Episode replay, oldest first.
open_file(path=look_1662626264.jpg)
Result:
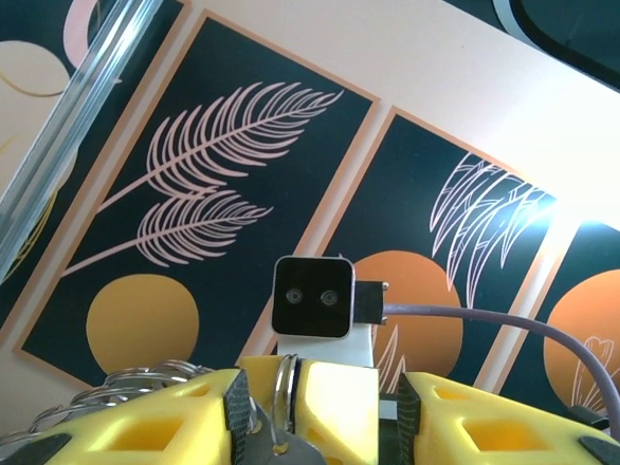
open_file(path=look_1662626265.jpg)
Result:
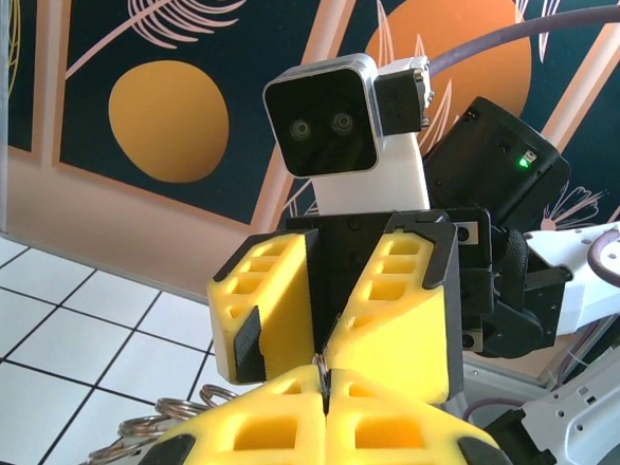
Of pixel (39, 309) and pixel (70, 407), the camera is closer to pixel (70, 407).
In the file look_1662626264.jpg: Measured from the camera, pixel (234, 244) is 66.7 cm away.
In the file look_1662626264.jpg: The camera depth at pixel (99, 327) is 65.8 cm.
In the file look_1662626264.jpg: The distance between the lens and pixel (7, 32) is 51.3 cm.
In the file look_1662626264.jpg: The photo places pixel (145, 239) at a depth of 66.7 cm.
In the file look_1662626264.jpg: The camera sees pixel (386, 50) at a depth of 68.6 cm.
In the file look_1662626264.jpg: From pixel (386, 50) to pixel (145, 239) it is 49.7 cm.
